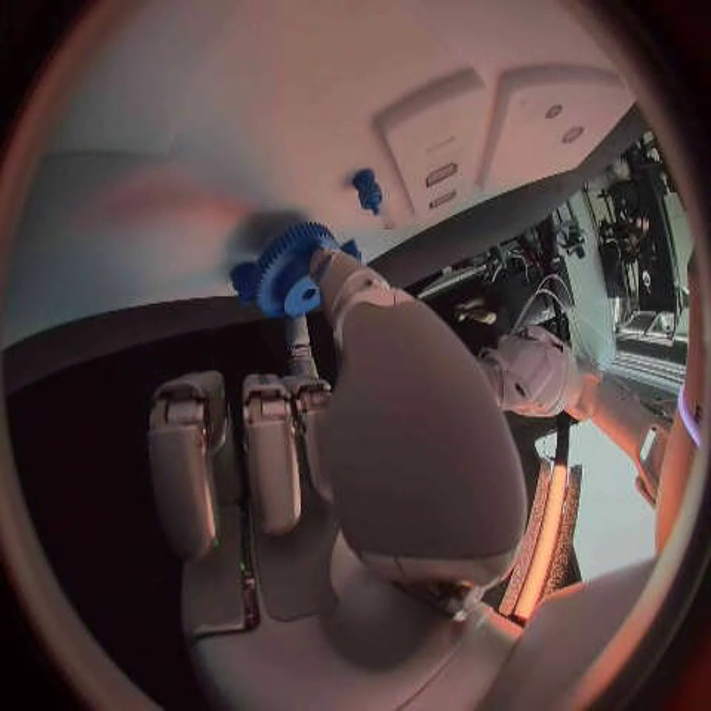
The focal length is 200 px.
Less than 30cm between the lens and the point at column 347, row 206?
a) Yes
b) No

a) Yes

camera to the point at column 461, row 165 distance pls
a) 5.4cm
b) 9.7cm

b) 9.7cm

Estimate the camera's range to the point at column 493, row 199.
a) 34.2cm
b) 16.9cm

b) 16.9cm

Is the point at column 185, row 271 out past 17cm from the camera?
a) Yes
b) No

b) No

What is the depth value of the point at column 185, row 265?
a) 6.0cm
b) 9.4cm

b) 9.4cm

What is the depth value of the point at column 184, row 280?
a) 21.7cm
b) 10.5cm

b) 10.5cm

